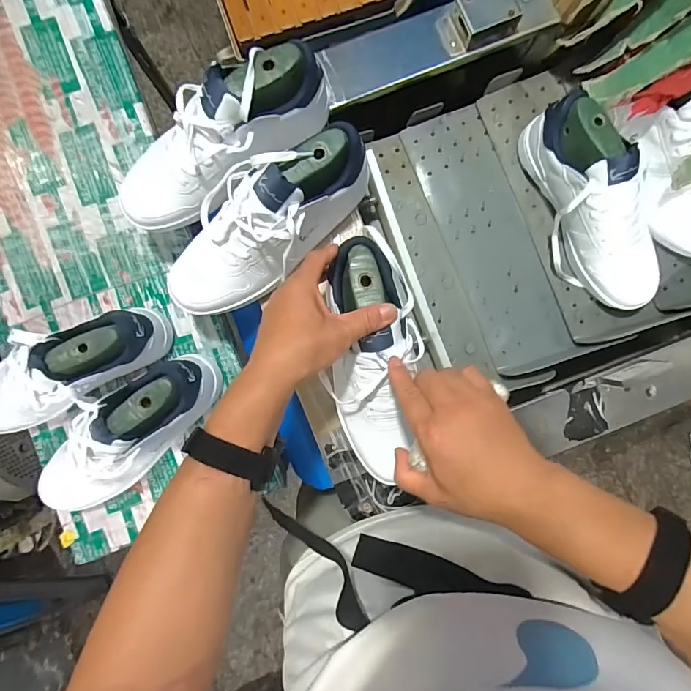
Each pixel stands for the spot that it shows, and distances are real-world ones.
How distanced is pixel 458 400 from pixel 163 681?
277 millimetres

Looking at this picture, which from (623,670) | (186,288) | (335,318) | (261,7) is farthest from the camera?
(261,7)

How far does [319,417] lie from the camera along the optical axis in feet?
1.866

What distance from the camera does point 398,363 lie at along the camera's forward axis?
42.0 cm

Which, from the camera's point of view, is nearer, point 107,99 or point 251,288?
point 251,288

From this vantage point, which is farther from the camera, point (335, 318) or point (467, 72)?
point (467, 72)

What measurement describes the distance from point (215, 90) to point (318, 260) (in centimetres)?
19.5

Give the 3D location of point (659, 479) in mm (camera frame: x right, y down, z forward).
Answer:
(968, 412, 1355)

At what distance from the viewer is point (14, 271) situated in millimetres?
630

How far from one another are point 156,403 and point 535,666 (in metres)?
0.447

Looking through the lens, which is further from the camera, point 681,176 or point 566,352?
point 566,352

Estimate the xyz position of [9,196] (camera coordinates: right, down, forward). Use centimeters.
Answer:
(-47.6, -21.1, 62.2)

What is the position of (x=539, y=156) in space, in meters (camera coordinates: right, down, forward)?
(0.252, -0.247, 0.572)

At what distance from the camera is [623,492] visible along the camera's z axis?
4.457 feet

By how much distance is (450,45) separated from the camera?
22.53 inches

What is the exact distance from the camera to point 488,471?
0.346m

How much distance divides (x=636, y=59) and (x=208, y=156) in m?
0.507

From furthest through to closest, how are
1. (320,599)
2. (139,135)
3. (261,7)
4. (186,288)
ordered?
(261,7) → (139,135) → (186,288) → (320,599)

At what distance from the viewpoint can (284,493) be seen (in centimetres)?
131.8

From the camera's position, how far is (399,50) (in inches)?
22.89

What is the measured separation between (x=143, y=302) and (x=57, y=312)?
12.3 centimetres

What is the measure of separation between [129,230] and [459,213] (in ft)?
1.557

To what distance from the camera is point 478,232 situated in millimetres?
625
